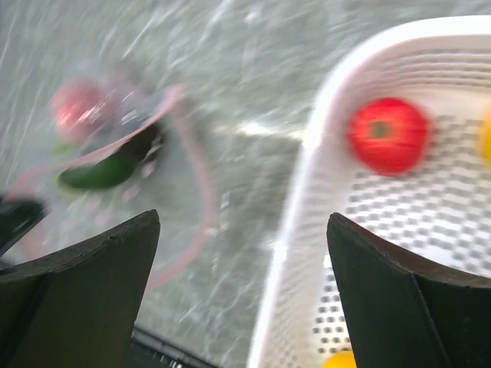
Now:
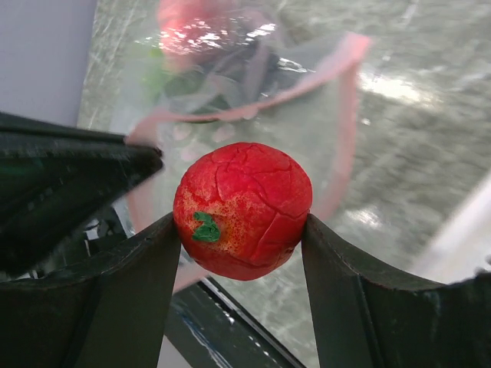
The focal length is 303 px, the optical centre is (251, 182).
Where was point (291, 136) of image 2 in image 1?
[189, 182]
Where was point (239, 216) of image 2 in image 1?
moved
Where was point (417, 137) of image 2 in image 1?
[275, 160]
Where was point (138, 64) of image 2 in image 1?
[44, 154]
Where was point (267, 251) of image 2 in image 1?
moved
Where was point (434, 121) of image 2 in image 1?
[282, 145]
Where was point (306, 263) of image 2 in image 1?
on the gripper
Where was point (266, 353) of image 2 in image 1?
out of view
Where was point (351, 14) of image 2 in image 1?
[209, 85]
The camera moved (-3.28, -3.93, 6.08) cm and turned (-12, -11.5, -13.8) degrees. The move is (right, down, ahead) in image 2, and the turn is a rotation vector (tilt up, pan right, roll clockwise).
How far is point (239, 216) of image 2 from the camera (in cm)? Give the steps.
In image 1: it moved, so can't triangulate
Depth: about 11.6 cm
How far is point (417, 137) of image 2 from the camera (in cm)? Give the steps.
In image 1: (275, 160)
Lens distortion: small
Corrected for the turn = (275, 160) rotated by (12, 11.5, 13.8) degrees = (353, 107)
Disparity in x = 353 - 417 = -64 px
Pixels from centre = 353 - 251 = 102 px
Depth = (focal length * move right - pixels from centre * move ahead) / disparity = (303 * (-3.28) - 102 * 6.08) / (-64) = (-993.84 - 620.16) / (-64) = -1614 / (-64) = 25.2 cm
